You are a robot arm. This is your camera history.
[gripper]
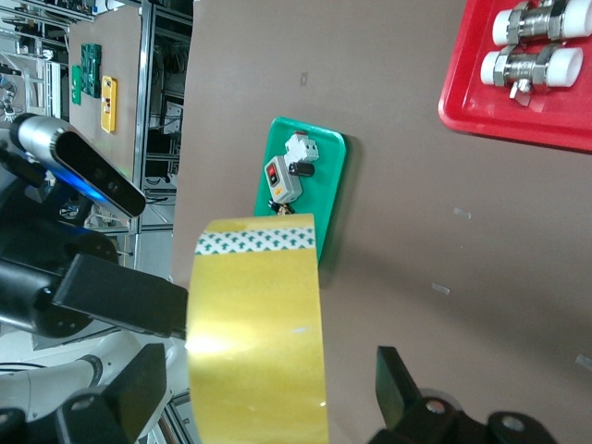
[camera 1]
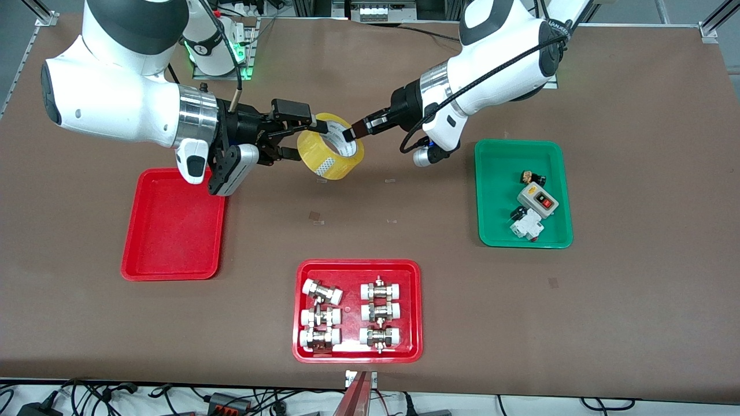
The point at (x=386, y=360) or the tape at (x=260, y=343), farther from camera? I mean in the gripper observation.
point at (x=386, y=360)
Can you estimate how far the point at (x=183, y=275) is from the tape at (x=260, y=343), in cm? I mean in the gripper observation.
140.2
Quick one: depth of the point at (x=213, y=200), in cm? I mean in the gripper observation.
120.7
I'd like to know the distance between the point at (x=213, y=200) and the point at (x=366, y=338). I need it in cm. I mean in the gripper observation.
72.2
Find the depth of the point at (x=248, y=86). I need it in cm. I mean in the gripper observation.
100.9
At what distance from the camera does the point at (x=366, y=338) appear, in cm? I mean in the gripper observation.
70.7
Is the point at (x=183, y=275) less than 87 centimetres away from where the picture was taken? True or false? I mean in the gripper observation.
False
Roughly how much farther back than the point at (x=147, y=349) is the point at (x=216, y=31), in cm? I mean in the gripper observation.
100.2
